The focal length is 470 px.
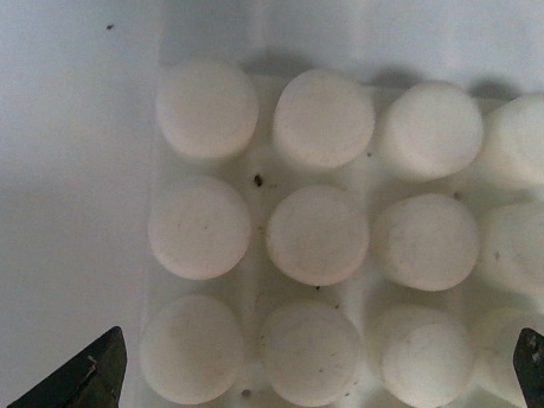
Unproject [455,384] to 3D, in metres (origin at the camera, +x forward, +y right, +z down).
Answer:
(0.121, 0.048, 0.048)

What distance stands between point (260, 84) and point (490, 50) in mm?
81

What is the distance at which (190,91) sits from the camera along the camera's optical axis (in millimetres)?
127

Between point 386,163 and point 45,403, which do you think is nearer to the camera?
point 45,403

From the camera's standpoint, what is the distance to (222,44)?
0.154 metres

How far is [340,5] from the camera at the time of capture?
16.0 centimetres

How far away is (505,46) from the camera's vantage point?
16.3 cm

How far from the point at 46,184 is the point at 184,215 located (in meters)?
0.051

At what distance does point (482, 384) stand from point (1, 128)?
16.0 cm

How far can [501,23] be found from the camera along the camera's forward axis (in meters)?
0.164

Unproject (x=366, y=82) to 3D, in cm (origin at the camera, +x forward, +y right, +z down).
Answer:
(15.7, 3.1, -4.0)

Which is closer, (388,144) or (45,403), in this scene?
(45,403)

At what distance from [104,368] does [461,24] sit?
0.501ft

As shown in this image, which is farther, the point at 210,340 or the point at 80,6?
the point at 80,6

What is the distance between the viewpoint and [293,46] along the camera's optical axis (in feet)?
0.513

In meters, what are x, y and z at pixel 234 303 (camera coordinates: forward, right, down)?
(0.134, -0.011, 0.028)

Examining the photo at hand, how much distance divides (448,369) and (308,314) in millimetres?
40

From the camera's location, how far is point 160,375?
0.380 ft

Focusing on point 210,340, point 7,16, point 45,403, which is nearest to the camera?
point 45,403

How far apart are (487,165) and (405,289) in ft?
0.140

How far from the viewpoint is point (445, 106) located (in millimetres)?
130

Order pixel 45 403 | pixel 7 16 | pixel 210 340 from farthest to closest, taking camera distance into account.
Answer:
pixel 7 16
pixel 210 340
pixel 45 403

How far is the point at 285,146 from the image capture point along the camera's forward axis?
13.1 centimetres
